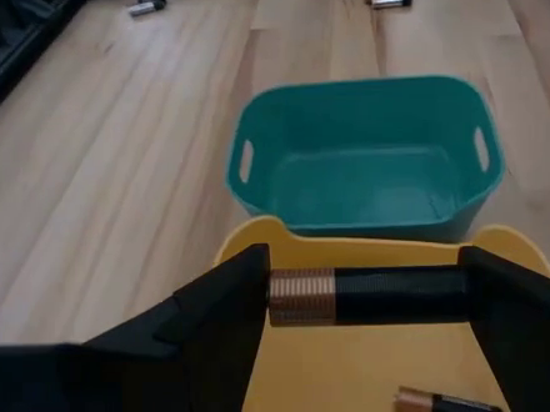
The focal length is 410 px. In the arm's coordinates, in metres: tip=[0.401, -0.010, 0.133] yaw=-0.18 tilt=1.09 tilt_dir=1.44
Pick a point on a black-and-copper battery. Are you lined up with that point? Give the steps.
Black-and-copper battery: at (368, 299)
Where the gripper would land if it went straight down: (370, 397)
Offset right in the image ≈ 0.001 m
Offset up in the image ≈ -0.014 m, after correcting for the viewing angle (in raw pixels, the point is above the landing spot)
Image right, in the arm's axes = (cos(yaw), sin(yaw)) = (cos(-0.18), sin(-0.18)) = (0.984, -0.179)
Image up, in the arm's axes = (-sin(yaw), cos(yaw)) = (0.179, 0.984)
Move = offset right * image right + offset up * image up = 0.001 * (0.984, -0.179) + (-0.014) * (0.179, 0.984) = (-0.002, -0.014) m
Target = tip + move = (0.401, -0.010) + (-0.002, -0.014) = (0.399, -0.024) m
Distance to move = sqrt((-0.002)^2 + (-0.014)^2) = 0.014 m
Lined up (within 0.02 m)? 0.014 < 0.02, so yes
